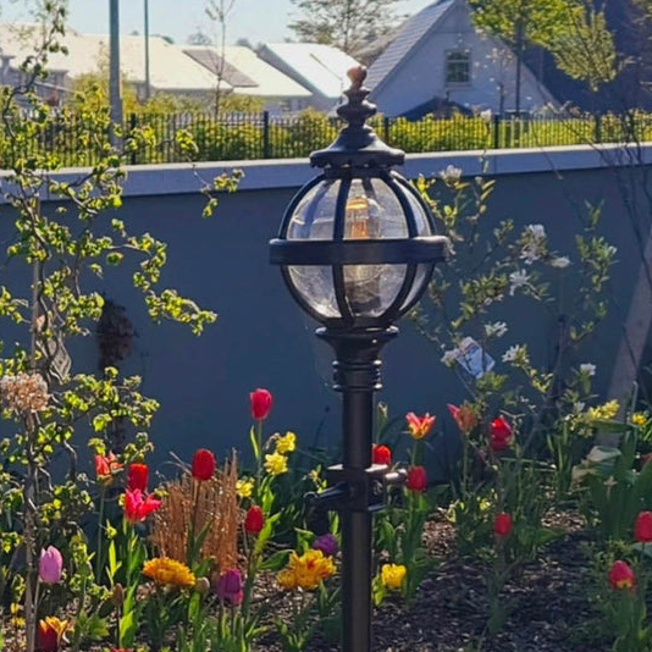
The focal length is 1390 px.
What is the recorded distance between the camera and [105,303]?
212 inches

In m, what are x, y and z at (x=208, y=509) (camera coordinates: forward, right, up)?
(4.30, -0.36, -0.57)

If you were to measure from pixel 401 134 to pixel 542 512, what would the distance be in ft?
41.0

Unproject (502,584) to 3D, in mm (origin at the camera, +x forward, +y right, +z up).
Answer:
(4412, 560, -820)

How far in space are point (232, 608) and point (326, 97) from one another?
4028 centimetres

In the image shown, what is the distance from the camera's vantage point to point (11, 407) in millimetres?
3318

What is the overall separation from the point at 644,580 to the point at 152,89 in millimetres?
37848

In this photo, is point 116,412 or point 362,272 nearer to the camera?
point 362,272

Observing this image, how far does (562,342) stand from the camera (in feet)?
20.1

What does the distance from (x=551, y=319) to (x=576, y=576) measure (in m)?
2.65

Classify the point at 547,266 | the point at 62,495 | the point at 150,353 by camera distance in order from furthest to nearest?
the point at 547,266 > the point at 150,353 > the point at 62,495

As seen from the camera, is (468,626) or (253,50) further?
(253,50)

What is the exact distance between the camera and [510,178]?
6.91 metres

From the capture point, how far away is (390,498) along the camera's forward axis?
16.7 feet

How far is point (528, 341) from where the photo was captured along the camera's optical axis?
7.13 m

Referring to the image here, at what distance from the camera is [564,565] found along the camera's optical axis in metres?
4.84

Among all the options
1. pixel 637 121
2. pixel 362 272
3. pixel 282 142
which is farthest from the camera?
pixel 282 142

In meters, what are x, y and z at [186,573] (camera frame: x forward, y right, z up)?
(3.78, -0.38, -0.67)

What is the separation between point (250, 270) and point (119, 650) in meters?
2.88

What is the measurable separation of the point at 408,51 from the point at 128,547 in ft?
117

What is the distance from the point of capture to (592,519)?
5.03 metres

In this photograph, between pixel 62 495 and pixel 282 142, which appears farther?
pixel 282 142

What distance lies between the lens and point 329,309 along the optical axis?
8.63 ft
